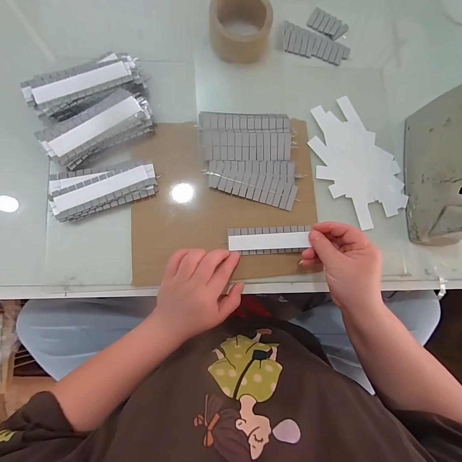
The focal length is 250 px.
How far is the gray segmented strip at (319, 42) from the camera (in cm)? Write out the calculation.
Edges: (283, 32), (348, 58)
Physical size ≈ 11.9 cm
Size in the image = sqrt((348 - 283)^2 + (58 - 32)^2) = 70 px
Distance = focal length * physical size / size in the image = 250 * 11.9 / 70 = 42.5 cm
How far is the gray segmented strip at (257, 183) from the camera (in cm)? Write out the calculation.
Edges: (207, 170), (296, 194)
Physical size ≈ 13.7 cm
Size in the image = sqrt((296 - 207)^2 + (194 - 170)^2) = 92 px
Distance = focal length * physical size / size in the image = 250 * 13.7 / 92 = 37.2 cm
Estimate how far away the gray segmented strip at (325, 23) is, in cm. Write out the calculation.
Edges: (310, 14), (344, 33)
Physical size ≈ 6.7 cm
Size in the image = sqrt((344 - 310)^2 + (33 - 14)^2) = 39 px
Distance = focal length * physical size / size in the image = 250 * 6.7 / 39 = 42.9 cm
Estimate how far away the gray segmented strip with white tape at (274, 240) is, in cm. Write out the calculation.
Edges: (227, 242), (308, 239)
Physical size ≈ 11.8 cm
Size in the image = sqrt((308 - 227)^2 + (242 - 239)^2) = 81 px
Distance = focal length * physical size / size in the image = 250 * 11.8 / 81 = 36.4 cm
